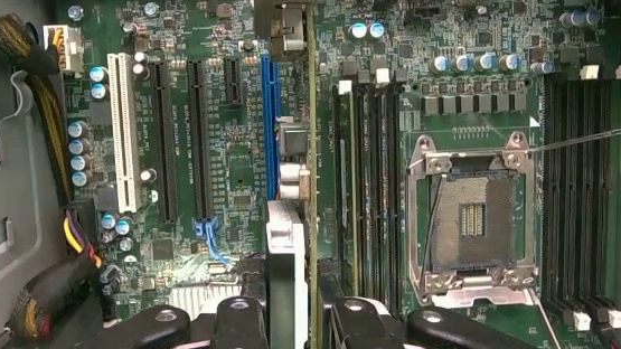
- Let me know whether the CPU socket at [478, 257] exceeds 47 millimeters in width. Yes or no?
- Yes.
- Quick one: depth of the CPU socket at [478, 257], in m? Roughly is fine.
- 0.26 meters.
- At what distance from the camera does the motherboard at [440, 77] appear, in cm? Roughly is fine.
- 25 centimeters.
